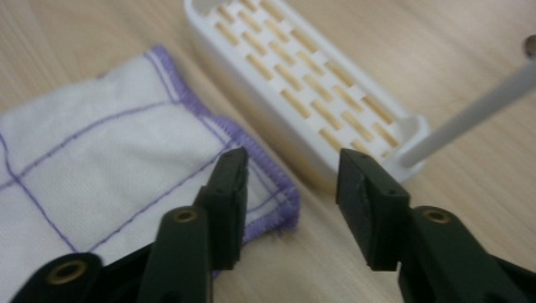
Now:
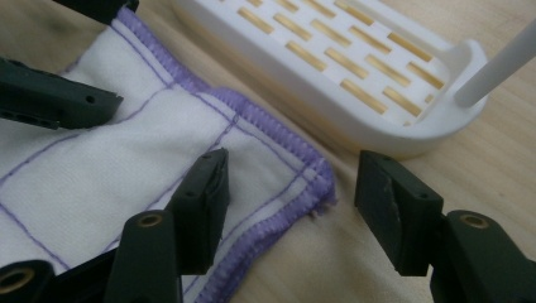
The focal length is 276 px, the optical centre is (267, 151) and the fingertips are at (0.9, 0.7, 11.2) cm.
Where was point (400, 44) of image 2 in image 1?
[370, 107]
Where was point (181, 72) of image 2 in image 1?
[188, 97]
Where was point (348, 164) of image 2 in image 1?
[315, 196]
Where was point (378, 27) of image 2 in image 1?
[356, 90]
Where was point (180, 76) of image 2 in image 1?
[186, 99]
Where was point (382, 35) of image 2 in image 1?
[358, 97]
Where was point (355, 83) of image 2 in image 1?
[331, 133]
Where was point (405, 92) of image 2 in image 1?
[368, 146]
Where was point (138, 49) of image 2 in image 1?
[159, 71]
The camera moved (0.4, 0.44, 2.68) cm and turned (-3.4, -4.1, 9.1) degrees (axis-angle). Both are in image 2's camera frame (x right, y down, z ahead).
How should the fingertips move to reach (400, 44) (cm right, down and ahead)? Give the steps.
Match in image 1: (370, 107)
Lens distortion: small
Without the rotation = (370, 107) rotated by (3.4, 4.1, -9.1) degrees = (385, 70)
Parallax in y = 70 - 44 = 26 px
Pixels from centre = 70 - 151 = -81 px
Depth = (focal length × move down - pixels from centre × move ahead) / parallax = (276 × 0.44 - (-81) × 2.68) / 26 = (121.44 - (-217.08)) / 26 = 338.52 / 26 = 13.0 cm
Right of the camera = (x - centre x) × depth / focal length = (400 - 267) × 13.0 / 276 = 6.3 cm
Down from the camera = (y - centre y) × depth / focal length = (44 - 151) × 13.0 / 276 = -5.0 cm
From the fingertips = (right, down, depth) - fingertips = (6.3, -5.0, 13.0) - (0.9, 0.7, 11.2) = (5.4, -5.7, 1.8) cm
Between the fingers? no
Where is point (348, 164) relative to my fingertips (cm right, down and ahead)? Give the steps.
Match in image 1: (315, 196)
Lens distortion: small
Without the rotation = (315, 196) rotated by (3.4, 4.1, -9.1) degrees = (340, 170)
Parallax in x = 340 - 348 = -8 px, too small to triangulate
Estimated depth ≈ 11.9 cm
Right of the camera = (x - centre x) × depth / focal length = (348 - 267) × 11.9 / 276 = 3.5 cm
Down from the camera = (y - centre y) × depth / focal length = (164 - 151) × 11.9 / 276 = 0.6 cm
From the fingertips = (right, down, depth) - fingertips = (3.5, 0.6, 11.9) - (0.9, 0.7, 11.2) = (2.6, -0.1, 0.7) cm
Between the fingers? maybe
